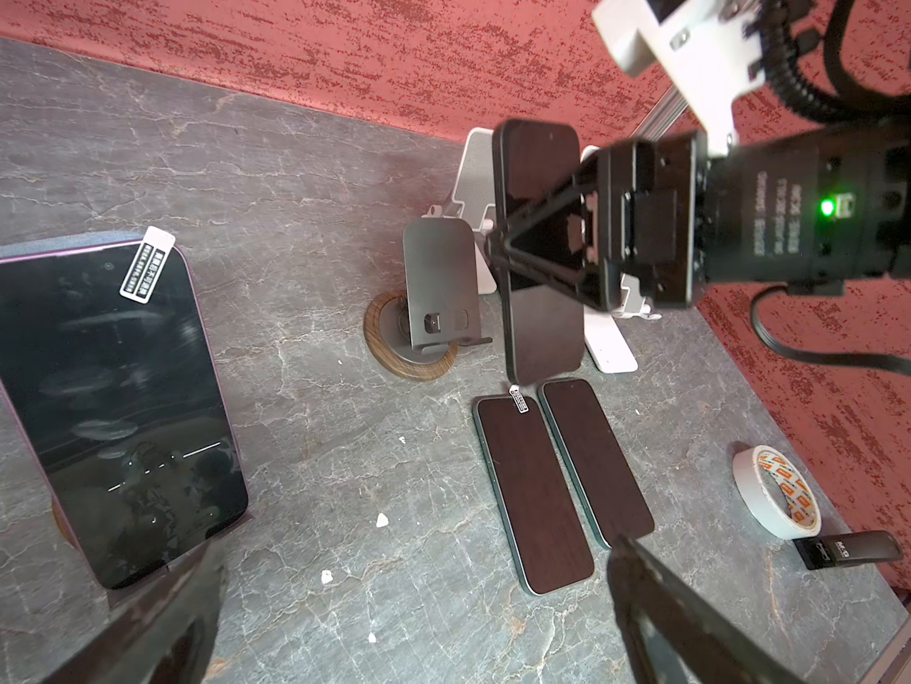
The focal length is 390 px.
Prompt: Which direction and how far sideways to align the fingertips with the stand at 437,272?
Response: Roughly 20mm to the right.

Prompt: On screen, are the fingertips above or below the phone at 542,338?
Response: In the picture, the fingertips are below the phone at 542,338.

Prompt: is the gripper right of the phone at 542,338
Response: no

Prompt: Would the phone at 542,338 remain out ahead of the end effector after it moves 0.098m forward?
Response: yes

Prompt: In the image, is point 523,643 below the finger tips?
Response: Yes.

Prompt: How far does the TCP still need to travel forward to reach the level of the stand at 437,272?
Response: That'd be 235mm.

